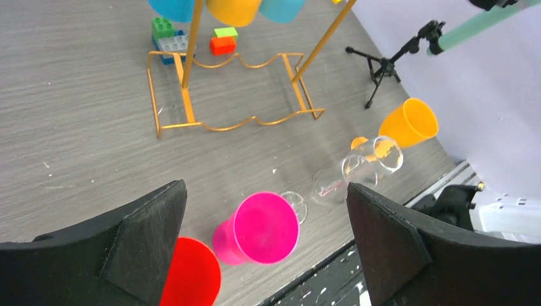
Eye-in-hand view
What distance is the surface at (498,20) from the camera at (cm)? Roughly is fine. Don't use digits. forty-eight centimetres
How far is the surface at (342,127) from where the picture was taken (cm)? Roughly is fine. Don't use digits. sixty-six centimetres
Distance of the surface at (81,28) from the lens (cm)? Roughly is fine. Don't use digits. fifty-one centimetres
